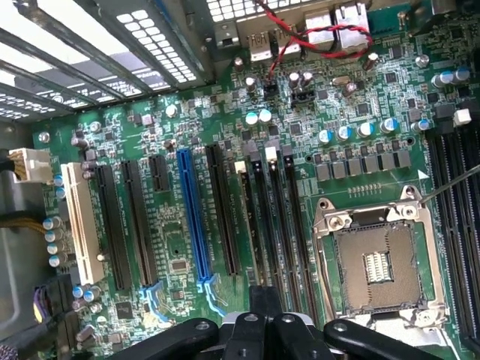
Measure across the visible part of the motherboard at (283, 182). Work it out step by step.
True span ≈ 26.2 cm
Opposite edges: (55, 182), (434, 183)
Span in the image = √((434 - 55)² + (183 - 182)²) = 379 px
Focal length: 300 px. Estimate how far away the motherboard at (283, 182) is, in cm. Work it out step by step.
Distance = focal length · true span / span in the image = 300 · 26.2 / 379 = 20.7 cm
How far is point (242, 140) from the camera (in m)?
0.21
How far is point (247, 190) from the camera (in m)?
0.20
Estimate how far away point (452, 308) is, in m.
0.19
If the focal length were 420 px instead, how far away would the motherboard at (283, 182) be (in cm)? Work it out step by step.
Distance = focal length · true span / span in the image = 420 · 26.2 / 379 = 29.0 cm
